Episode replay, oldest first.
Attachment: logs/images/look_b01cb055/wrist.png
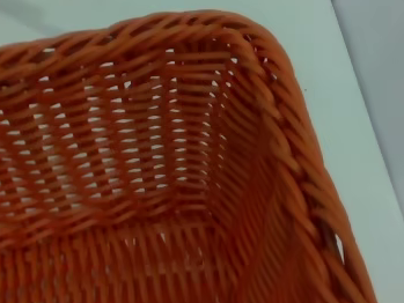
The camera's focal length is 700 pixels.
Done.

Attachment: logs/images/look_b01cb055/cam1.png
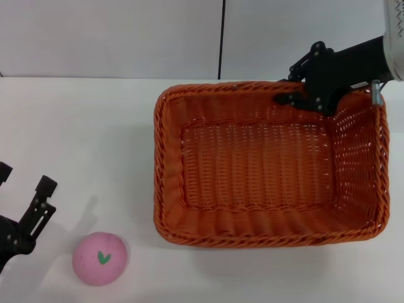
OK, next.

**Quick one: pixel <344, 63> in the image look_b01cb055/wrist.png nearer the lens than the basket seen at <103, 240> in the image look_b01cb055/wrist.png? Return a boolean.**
False

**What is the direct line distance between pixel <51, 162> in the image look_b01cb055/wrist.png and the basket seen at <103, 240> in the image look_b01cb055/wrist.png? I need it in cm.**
The distance of pixel <51, 162> in the image look_b01cb055/wrist.png from the basket seen at <103, 240> in the image look_b01cb055/wrist.png is about 6 cm.

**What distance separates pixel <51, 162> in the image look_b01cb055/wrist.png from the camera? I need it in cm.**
Pixel <51, 162> in the image look_b01cb055/wrist.png is at a depth of 33 cm.

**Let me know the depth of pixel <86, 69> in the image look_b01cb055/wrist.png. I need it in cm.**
In camera coordinates, pixel <86, 69> in the image look_b01cb055/wrist.png has a depth of 29 cm.

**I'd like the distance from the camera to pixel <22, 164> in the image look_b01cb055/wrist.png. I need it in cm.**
By my estimate, pixel <22, 164> in the image look_b01cb055/wrist.png is 32 cm from the camera.

